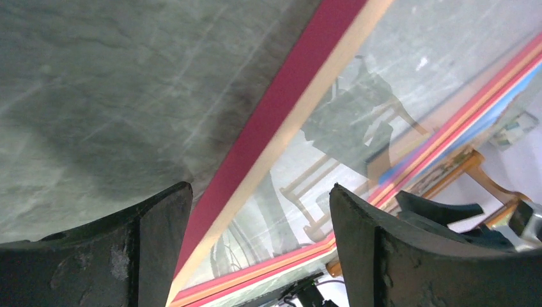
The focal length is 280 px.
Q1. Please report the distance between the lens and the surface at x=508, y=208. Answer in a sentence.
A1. The estimated depth of the surface at x=508, y=208 from the camera is 67.8 centimeters.

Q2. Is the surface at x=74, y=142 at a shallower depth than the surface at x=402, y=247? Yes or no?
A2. No

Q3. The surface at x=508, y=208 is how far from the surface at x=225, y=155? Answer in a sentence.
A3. A straight line from the surface at x=225, y=155 to the surface at x=508, y=208 would be 81.9 centimeters long.

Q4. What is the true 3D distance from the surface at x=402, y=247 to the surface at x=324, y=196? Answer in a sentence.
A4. The direct distance between the surface at x=402, y=247 and the surface at x=324, y=196 works out to 24.7 centimeters.

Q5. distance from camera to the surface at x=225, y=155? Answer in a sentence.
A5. The distance from the camera to the surface at x=225, y=155 is 15.5 centimeters.

